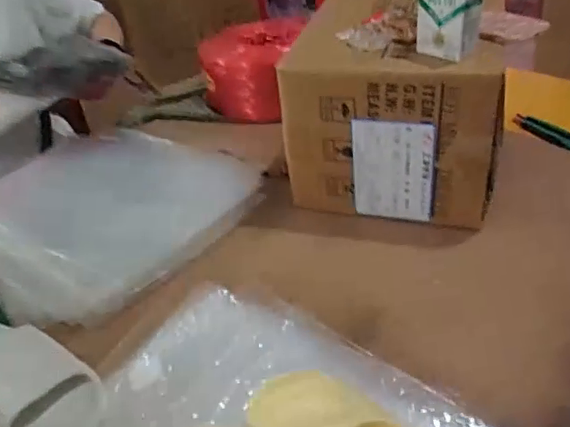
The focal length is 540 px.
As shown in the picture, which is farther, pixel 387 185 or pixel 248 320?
pixel 387 185

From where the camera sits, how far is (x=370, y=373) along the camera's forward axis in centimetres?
55.6

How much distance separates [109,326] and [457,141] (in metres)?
0.480

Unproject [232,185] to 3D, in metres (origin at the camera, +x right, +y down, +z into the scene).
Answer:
(-0.085, -0.045, 0.882)

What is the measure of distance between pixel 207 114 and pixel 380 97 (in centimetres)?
50.5

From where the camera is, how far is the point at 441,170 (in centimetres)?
69.1

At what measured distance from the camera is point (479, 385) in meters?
0.592

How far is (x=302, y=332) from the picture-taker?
0.597 meters

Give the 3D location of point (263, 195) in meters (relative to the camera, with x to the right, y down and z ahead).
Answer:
(-0.032, -0.028, 0.814)

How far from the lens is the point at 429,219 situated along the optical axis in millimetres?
746

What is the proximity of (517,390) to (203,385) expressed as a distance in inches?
13.02

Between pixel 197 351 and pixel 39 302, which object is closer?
pixel 197 351

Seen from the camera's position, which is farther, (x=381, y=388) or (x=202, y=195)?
(x=202, y=195)

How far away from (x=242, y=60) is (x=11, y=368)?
2.214 feet

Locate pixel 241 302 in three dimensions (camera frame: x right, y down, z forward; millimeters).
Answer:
(-50, 104, 644)

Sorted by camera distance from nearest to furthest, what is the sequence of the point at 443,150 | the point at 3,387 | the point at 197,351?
the point at 3,387 → the point at 197,351 → the point at 443,150

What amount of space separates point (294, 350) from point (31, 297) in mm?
345

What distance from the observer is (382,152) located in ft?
2.310

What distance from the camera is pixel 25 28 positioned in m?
1.089

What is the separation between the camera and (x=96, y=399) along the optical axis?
1.856 feet

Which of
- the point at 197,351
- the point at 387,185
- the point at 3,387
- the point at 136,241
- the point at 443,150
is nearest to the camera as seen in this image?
the point at 3,387

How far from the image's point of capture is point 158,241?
0.859m

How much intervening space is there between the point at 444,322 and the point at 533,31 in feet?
1.232
